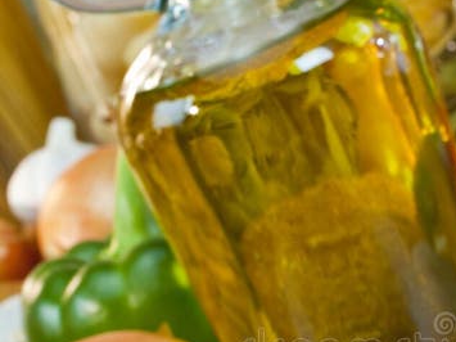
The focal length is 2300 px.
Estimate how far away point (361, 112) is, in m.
0.772
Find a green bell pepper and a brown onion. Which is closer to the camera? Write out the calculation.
Green bell pepper: pixel (114, 283), depth ≈ 87.2 cm
Brown onion: pixel (78, 203), depth ≈ 100.2 cm
Compare the depths: 87.2 < 100.2
Answer: green bell pepper
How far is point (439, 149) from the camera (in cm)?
79.8
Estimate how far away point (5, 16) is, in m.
1.209
